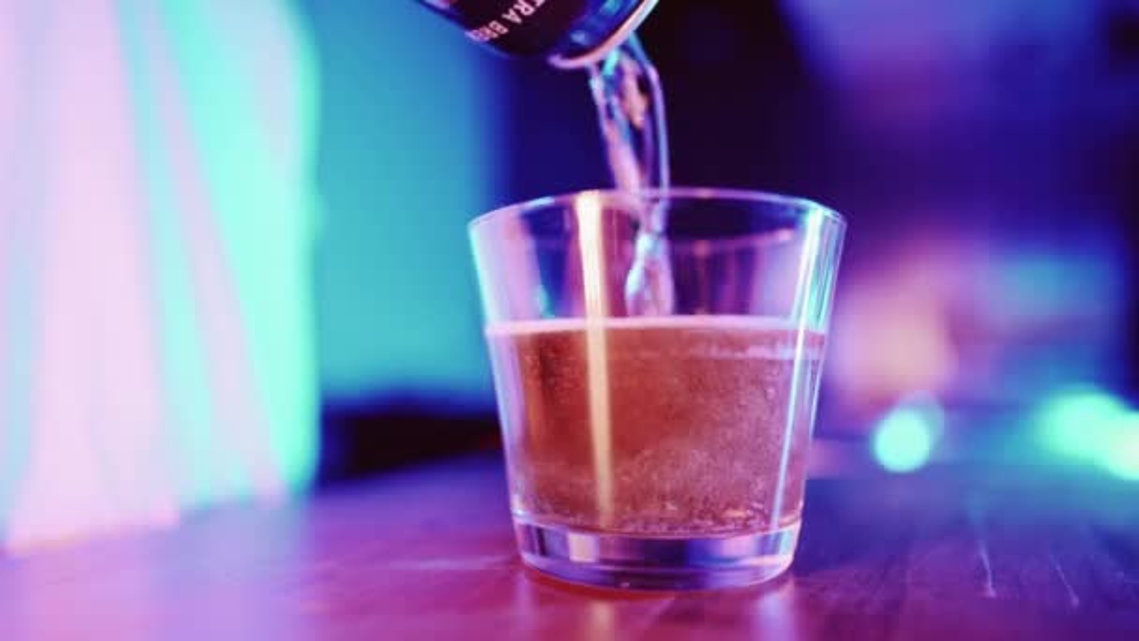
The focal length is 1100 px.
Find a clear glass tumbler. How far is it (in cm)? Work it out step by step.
Pixel: (658, 383)
Opposite edges: (654, 585), (662, 192)
Size in pixels = sqrt((662 - 654)^2 + (585 - 192)^2) = 393 px
Actual size: about 9.1 cm
Distance from the camera = focal length * actual size / size in pixels = 1100 * 9.1 / 393 = 25.5 cm
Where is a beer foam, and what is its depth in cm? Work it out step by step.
Pixel: (680, 323)
Opposite edges: (493, 323), (819, 338)
Size in pixels = sqrt((819 - 493)^2 + (338 - 323)^2) = 326 px
Actual size: about 7.5 cm
Distance from the camera = focal length * actual size / size in pixels = 1100 * 7.5 / 326 = 25.3 cm
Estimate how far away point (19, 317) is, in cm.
31.0
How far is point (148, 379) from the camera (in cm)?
35.2
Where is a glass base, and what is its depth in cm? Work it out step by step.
Pixel: (656, 559)
Opposite edges: (521, 551), (787, 563)
Size in pixels = sqrt((787 - 521)^2 + (563 - 551)^2) = 266 px
Actual size: about 5.9 cm
Distance from the camera = focal length * actual size / size in pixels = 1100 * 5.9 / 266 = 24.4 cm
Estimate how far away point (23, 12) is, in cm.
30.8
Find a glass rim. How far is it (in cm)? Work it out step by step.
Pixel: (658, 195)
Opposite edges: (467, 225), (834, 210)
Size in pixels = sqrt((834 - 467)^2 + (225 - 210)^2) = 367 px
Actual size: about 8.6 cm
Distance from the camera = focal length * actual size / size in pixels = 1100 * 8.6 / 367 = 25.8 cm
